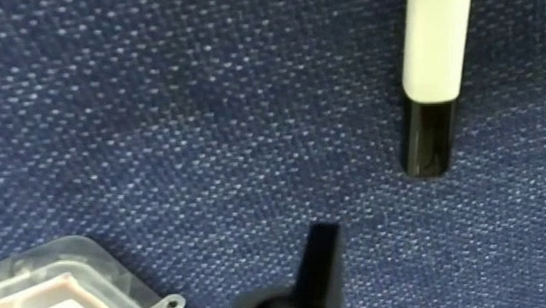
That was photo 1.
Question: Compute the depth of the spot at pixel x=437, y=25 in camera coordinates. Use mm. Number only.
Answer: 195

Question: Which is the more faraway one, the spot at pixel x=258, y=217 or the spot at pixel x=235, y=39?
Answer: spot at pixel x=258, y=217

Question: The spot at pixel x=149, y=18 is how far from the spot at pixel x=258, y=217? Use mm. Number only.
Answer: 96

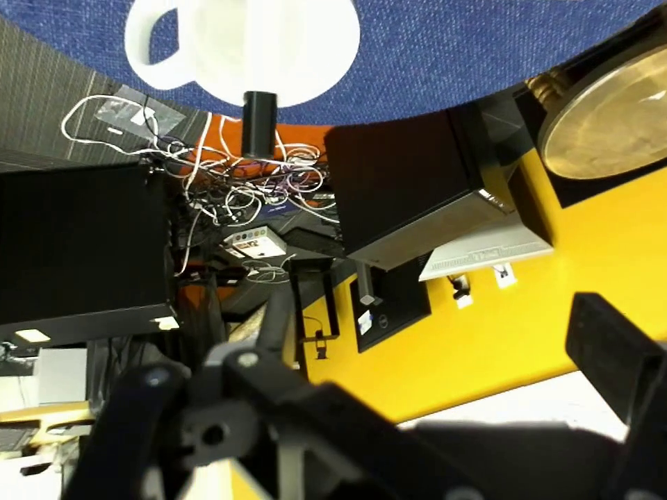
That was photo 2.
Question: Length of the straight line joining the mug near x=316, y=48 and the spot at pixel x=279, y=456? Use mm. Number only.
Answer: 223

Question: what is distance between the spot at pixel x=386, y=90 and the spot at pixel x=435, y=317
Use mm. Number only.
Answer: 1856

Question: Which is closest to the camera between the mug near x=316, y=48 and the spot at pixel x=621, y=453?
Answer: spot at pixel x=621, y=453

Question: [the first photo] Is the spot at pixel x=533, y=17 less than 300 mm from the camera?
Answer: Yes.

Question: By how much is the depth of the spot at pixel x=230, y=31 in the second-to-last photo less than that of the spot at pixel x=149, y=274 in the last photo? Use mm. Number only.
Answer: 1343

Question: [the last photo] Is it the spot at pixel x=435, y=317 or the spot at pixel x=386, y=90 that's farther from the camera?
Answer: spot at pixel x=435, y=317

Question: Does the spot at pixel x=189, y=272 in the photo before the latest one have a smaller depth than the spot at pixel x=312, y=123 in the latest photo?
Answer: Yes.

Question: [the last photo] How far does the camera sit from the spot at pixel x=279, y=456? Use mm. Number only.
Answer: 98

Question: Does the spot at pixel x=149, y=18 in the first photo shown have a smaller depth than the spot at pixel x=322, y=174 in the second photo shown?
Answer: Yes.

